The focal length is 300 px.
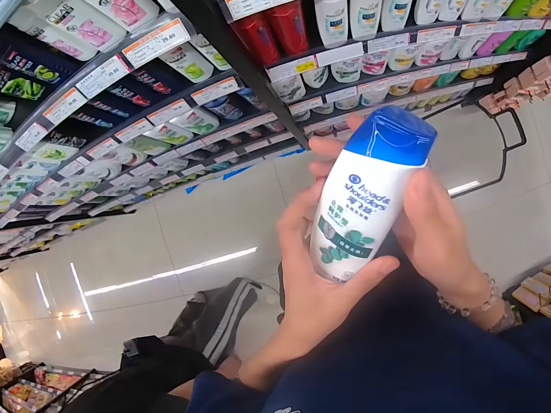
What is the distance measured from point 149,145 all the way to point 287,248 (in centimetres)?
70.5

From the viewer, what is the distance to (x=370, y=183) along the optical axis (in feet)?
0.60

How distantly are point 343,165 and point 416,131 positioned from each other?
0.06 m

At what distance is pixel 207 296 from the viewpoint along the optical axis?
5.516 ft

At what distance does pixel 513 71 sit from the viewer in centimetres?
75.7

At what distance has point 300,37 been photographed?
46.8 centimetres

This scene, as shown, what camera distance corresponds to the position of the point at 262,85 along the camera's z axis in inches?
22.72

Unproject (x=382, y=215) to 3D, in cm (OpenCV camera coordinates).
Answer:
(7.1, 0.6, 19.0)

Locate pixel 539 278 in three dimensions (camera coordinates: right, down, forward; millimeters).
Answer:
(1388, 415, 1088)

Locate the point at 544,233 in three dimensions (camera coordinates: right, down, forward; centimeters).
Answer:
(161.5, 18.5, 125.7)

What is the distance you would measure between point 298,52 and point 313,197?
40.2 cm

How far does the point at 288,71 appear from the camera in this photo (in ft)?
1.81

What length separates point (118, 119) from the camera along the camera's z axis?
0.55 meters

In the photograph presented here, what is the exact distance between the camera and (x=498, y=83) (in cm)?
89.4

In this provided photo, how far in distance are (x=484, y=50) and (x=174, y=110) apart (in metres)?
0.85

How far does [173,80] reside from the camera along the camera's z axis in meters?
0.51
